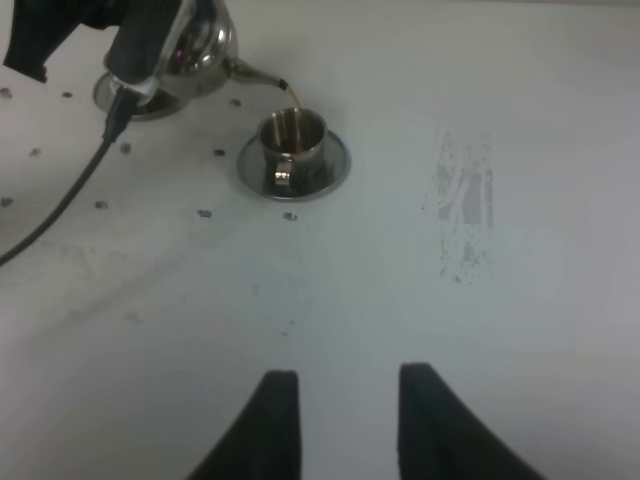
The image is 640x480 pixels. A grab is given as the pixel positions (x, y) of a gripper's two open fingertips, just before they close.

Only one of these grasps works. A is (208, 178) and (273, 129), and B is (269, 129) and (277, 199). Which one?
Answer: B

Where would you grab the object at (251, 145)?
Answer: [[240, 157], [342, 150]]

